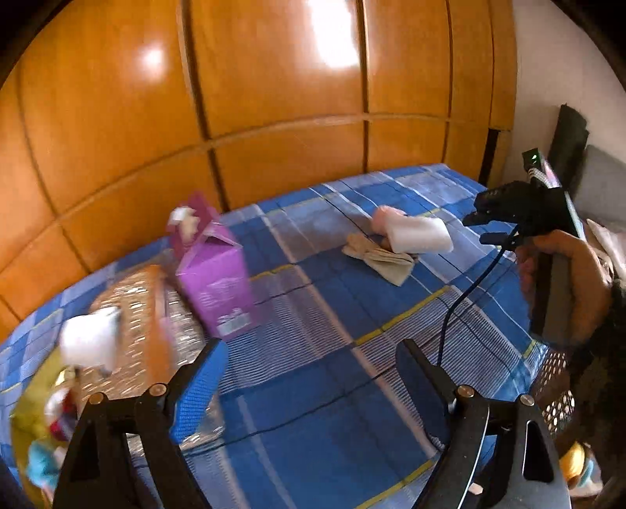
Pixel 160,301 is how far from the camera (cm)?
18.2

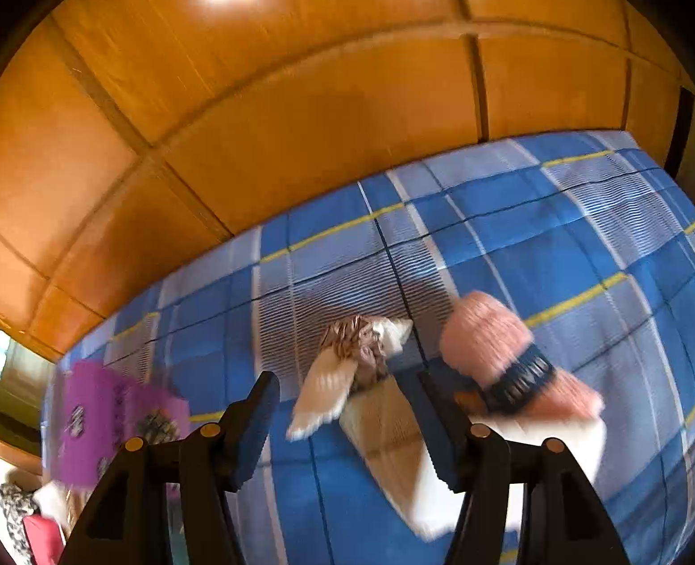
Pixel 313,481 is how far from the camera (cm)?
16.1

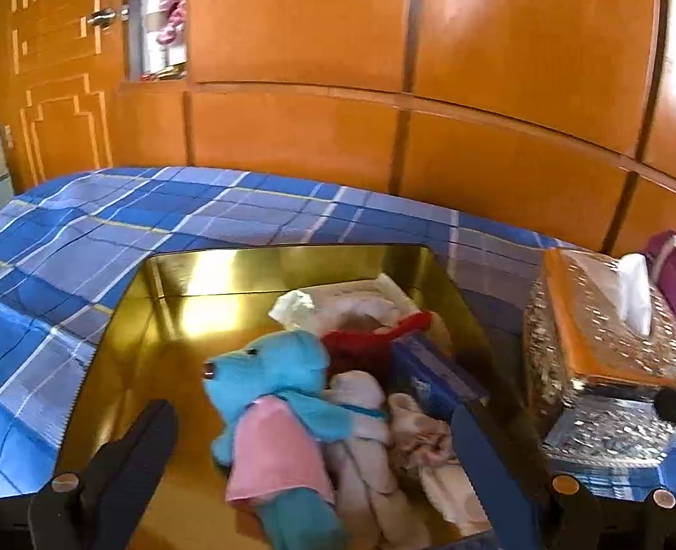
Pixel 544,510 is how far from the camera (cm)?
6.0

